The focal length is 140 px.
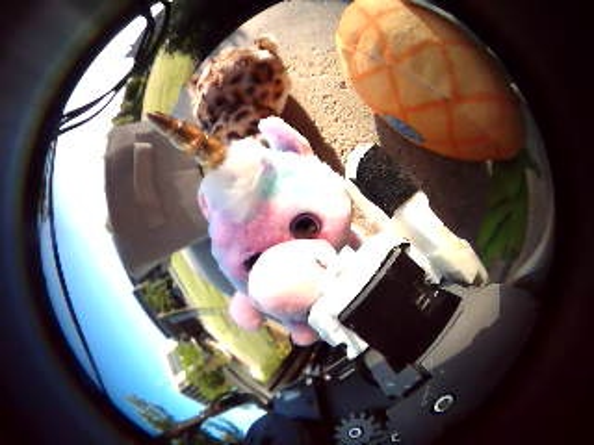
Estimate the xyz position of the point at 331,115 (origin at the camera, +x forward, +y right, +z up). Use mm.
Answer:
(94, 28, 82)

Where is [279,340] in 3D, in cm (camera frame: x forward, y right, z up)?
(177.6, -26.7, -193.1)

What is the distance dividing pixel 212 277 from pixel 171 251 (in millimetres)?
318

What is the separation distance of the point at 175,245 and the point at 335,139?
0.226 metres

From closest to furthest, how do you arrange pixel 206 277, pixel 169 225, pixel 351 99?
pixel 351 99 → pixel 169 225 → pixel 206 277

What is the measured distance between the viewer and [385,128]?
7.8 centimetres

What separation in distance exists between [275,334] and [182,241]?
7.744 feet

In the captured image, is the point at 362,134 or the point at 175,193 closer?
the point at 362,134

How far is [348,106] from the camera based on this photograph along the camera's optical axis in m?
0.085

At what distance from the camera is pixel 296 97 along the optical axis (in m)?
0.101

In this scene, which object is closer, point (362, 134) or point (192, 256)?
point (362, 134)

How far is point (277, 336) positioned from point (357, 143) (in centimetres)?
250.6

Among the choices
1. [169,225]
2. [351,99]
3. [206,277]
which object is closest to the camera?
[351,99]

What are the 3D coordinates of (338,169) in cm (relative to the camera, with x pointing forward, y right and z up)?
(10.7, 3.4, 4.0)

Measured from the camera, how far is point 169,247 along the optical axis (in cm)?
14.5

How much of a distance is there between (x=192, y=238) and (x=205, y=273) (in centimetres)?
37.3

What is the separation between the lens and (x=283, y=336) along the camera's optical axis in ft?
5.371

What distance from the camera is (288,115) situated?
0.365ft

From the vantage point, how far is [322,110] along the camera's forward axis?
0.096 m

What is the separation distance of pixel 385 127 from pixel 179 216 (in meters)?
0.251

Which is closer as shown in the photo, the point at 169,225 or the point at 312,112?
the point at 312,112

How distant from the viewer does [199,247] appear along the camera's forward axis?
14.07 inches

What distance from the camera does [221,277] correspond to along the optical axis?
1.137 feet
